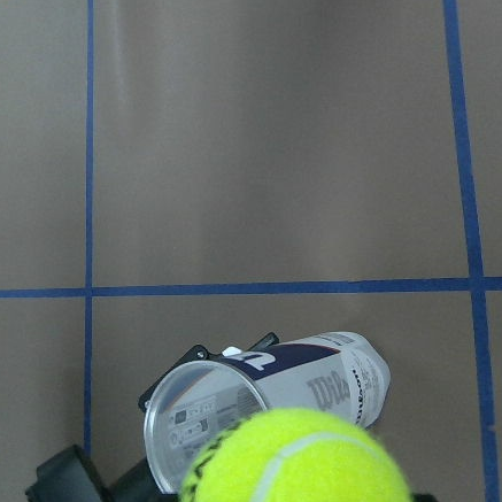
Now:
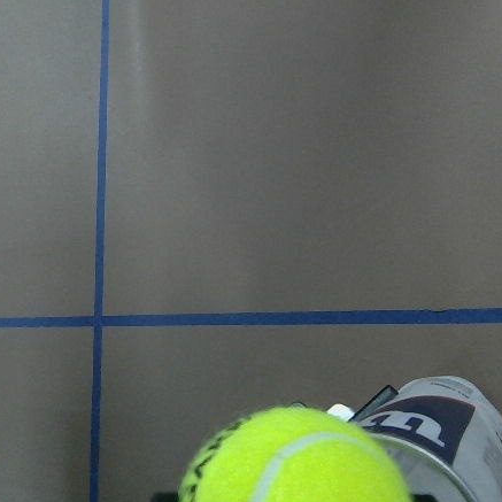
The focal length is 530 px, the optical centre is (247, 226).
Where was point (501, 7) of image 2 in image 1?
[410, 19]
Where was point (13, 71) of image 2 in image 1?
[16, 75]
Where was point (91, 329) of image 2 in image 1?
[83, 298]
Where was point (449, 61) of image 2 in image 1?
[367, 67]
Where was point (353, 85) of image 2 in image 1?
[290, 88]
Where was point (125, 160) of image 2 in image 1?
[108, 153]
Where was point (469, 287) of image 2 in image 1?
[377, 262]
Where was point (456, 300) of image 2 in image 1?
[367, 273]
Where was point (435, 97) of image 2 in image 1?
[355, 99]
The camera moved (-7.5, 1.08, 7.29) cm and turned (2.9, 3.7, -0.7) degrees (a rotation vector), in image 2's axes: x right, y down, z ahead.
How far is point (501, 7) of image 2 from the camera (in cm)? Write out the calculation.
Match in image 1: (410, 19)
Lens distortion: small
With the camera's turn undone = (410, 19) rotated by (-2.9, -3.7, 0.7) degrees = (373, 54)
Parallax in x = 373 - 501 = -128 px
Pixels from centre = 373 - 247 = 126 px
Depth = (focal length * move right - pixels from centre * move ahead) / parallax = (530 * (-7.5) - 126 * 7.29) / (-128) = (-3975 - 918.54) / (-128) = -4893.54 / (-128) = 38.2 cm
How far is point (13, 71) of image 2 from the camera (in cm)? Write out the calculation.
Match in image 1: (16, 75)
Lens distortion: small
With the camera's turn undone = (16, 75) rotated by (-2.9, -3.7, 0.7) degrees = (-21, 96)
Parallax in x = -21 - 13 = -34 px
Pixels from centre = -21 - 247 = -268 px
Depth = (focal length * move right - pixels from centre * move ahead) / parallax = (530 * (-7.5) - (-268) * 7.29) / (-34) = (-3975 - (-1953.72)) / (-34) = -2021.28 / (-34) = 59.4 cm
